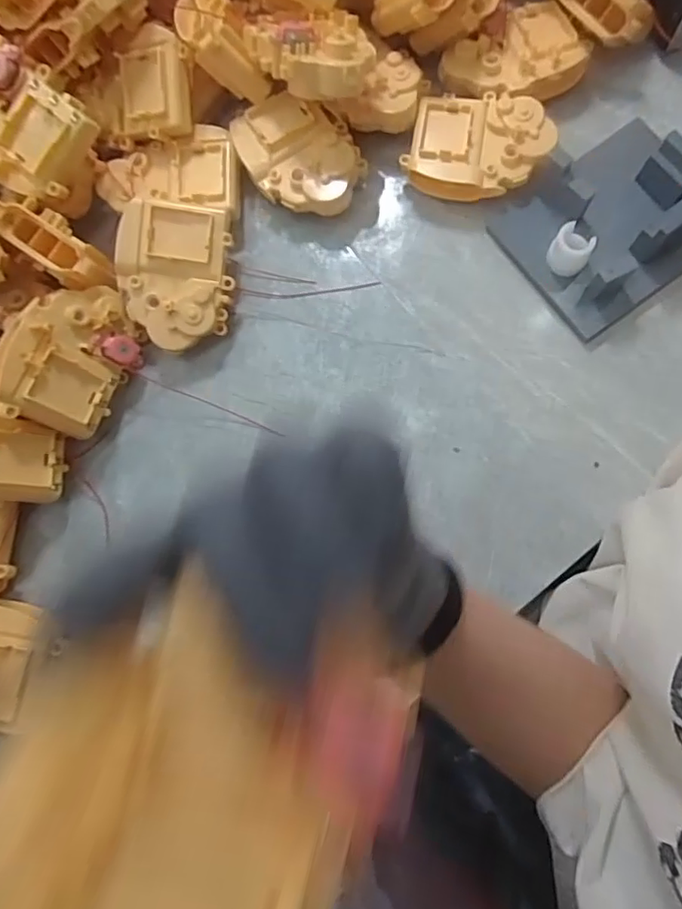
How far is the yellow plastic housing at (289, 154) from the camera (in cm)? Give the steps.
Opposite edges: (247, 108), (347, 208)
Physical span ~ 10.3 cm
Apparent span = sqrt((347 - 247)**2 + (208 - 108)**2) = 141 px
Focal length ~ 590 px
Distance = focal length * physical span / apparent span = 590 * 10.3 / 141 = 43.1 cm
